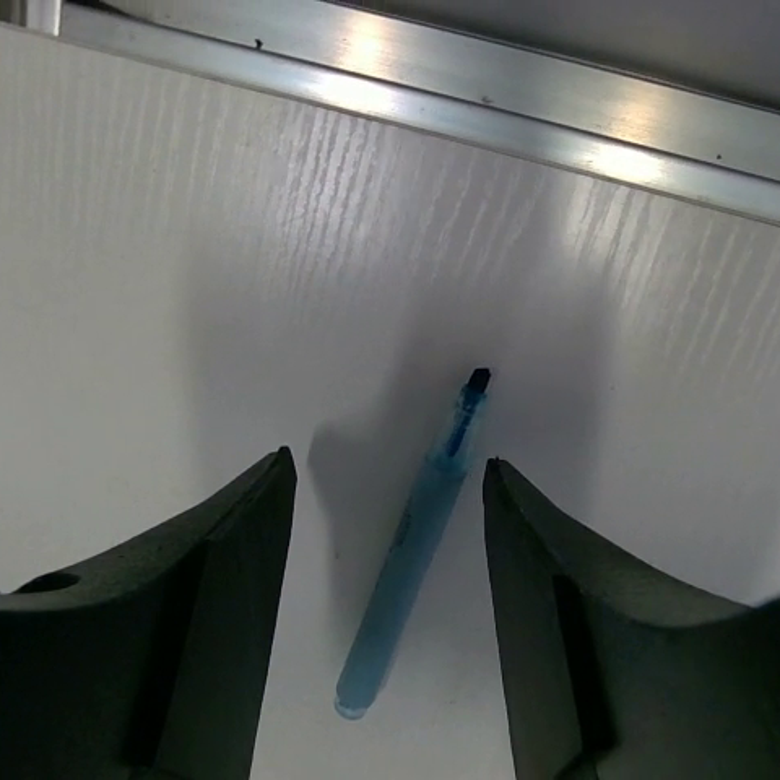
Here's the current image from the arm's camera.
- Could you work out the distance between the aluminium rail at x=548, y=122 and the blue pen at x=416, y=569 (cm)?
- Straight line: 11.4 centimeters.
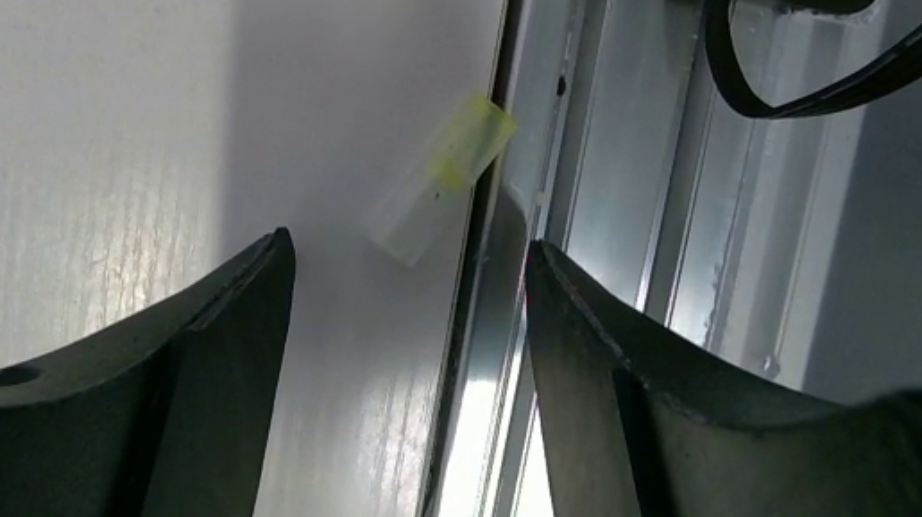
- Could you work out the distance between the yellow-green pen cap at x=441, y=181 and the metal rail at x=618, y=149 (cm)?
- Straight line: 4.2 centimeters.
